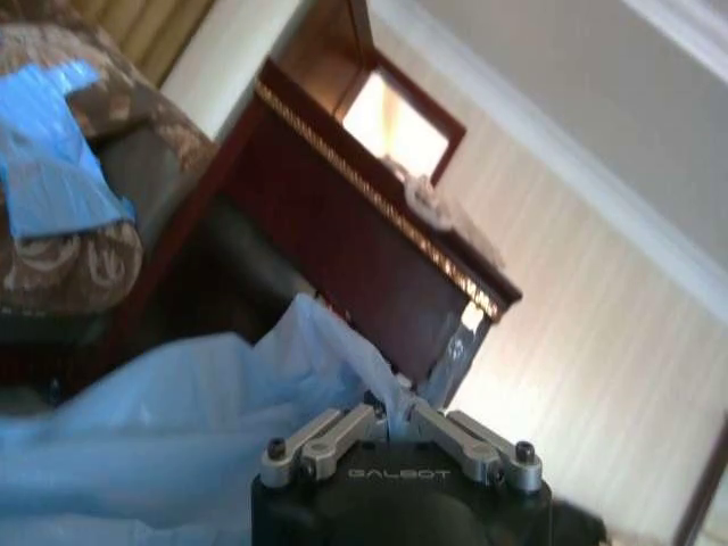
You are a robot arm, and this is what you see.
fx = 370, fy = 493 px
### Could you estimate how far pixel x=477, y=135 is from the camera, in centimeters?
267.9 cm

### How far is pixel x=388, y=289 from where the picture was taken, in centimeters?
54.3 cm

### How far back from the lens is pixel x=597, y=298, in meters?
2.456 m

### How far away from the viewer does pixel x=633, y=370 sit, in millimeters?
2389 mm

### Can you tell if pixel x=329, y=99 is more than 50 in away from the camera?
yes

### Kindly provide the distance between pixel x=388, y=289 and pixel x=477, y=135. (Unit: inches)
94.3 in

